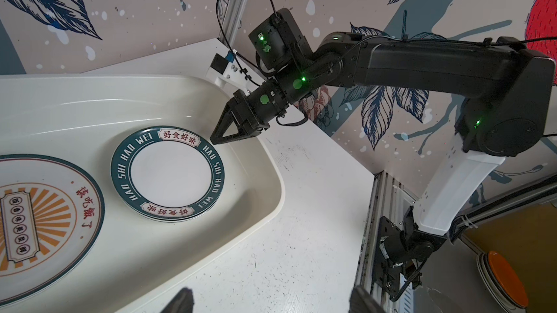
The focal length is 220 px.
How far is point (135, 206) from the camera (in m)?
0.335
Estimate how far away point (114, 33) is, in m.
0.481
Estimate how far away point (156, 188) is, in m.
0.383
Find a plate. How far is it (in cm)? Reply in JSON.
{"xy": [30, 202], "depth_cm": 28.9}
